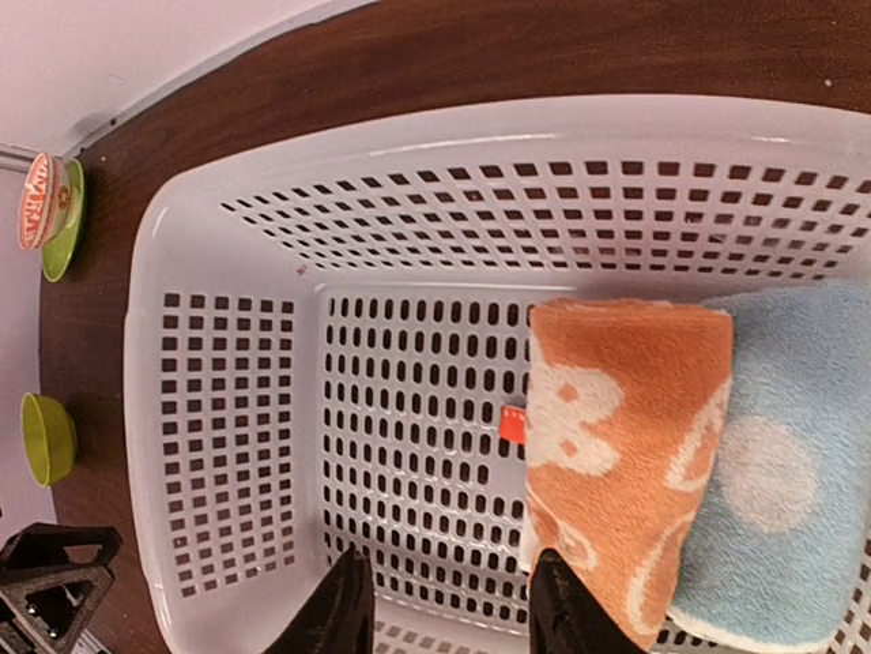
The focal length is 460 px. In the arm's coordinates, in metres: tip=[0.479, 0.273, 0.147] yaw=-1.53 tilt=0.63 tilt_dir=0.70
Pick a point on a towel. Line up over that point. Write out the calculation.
Towel: at (630, 378)
Going straight down, the gripper lands at: (533, 485)
Offset right in the image ≈ 0.036 m
Offset up in the image ≈ 0.040 m
Image right, in the arm's axes = (cos(yaw), sin(yaw)) = (cos(-1.53), sin(-1.53)) = (0.041, -0.999)
Image up, in the arm's axes = (-sin(yaw), cos(yaw)) = (0.999, 0.041)
Move = offset right × image right + offset up × image up = 0.036 × (0.041, -0.999) + 0.040 × (0.999, 0.041) = (0.041, -0.034) m
Goal = tip + move = (0.479, 0.273) + (0.041, -0.034) = (0.520, 0.239) m
Distance to move = √(0.041² + (-0.034)²) = 0.053 m
Already lined up (within 0.02 m)? 0.053 ≥ 0.02, so no
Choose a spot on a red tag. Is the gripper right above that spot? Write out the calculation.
Red tag: at (512, 428)
Going straight down, the gripper lands at: (533, 485)
Offset right in the image ≈ -0.021 m
Offset up in the image ≈ 0.013 m
Image right, in the arm's axes = (cos(yaw), sin(yaw)) = (cos(-1.53), sin(-1.53)) = (0.041, -0.999)
Image up, in the arm's axes = (-sin(yaw), cos(yaw)) = (0.999, 0.041)
Move = offset right × image right + offset up × image up = -0.021 × (0.041, -0.999) + 0.013 × (0.999, 0.041) = (0.012, 0.022) m
Goal = tip + move = (0.479, 0.273) + (0.012, 0.022) = (0.491, 0.295) m
Distance to move = √(0.012² + 0.022²) = 0.025 m
Lined up (within 0.02 m)? 0.025 ≥ 0.02, so no
